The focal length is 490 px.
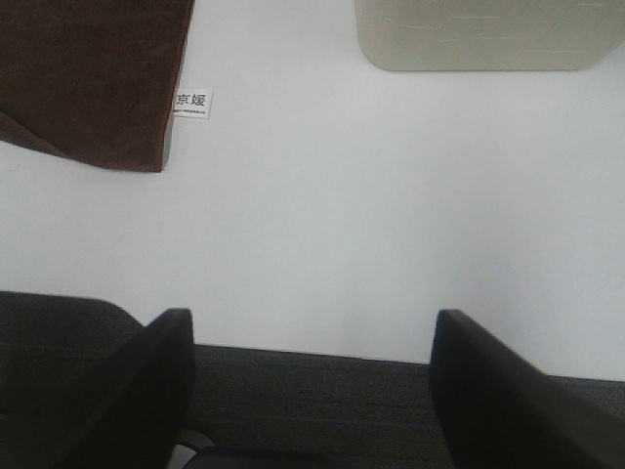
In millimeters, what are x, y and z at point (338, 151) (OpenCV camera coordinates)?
(21, -55, 406)

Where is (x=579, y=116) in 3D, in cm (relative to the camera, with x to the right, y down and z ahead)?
(23.6, -8.9, 43.6)

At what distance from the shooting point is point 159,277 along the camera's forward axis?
1.205ft

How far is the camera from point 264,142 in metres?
0.401

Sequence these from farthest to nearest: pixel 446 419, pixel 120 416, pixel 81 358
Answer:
pixel 81 358 → pixel 446 419 → pixel 120 416

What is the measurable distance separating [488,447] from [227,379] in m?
0.304

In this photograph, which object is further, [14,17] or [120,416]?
[14,17]

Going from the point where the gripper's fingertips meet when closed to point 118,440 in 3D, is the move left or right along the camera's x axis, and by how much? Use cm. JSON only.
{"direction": "left", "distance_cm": 3.0}

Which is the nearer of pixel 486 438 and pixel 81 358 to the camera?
pixel 486 438

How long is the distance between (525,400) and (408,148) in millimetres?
348

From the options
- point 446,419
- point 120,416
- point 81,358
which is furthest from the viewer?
point 81,358

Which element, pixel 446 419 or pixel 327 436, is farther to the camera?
pixel 327 436

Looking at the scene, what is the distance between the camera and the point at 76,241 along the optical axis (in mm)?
369

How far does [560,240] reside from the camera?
0.405 m

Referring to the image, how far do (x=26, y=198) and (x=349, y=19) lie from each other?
11.86 inches

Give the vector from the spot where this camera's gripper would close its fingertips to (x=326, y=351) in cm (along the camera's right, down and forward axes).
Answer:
(1.0, 6.9, 24.7)

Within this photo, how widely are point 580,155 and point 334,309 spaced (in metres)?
0.253

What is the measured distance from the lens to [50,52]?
1.299 feet

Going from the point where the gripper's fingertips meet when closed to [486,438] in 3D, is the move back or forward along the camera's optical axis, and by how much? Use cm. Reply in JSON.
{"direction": "back", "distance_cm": 3.1}

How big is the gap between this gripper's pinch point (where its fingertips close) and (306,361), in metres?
0.261

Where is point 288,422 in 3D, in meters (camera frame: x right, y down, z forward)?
(-0.018, 0.152, 0.364)

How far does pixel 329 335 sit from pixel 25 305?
223 millimetres

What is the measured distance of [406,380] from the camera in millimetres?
375

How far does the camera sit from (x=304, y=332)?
1.205 feet

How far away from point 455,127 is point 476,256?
0.368 ft

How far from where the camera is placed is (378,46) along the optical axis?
1.280ft

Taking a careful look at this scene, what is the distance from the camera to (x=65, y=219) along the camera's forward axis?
1.220 feet
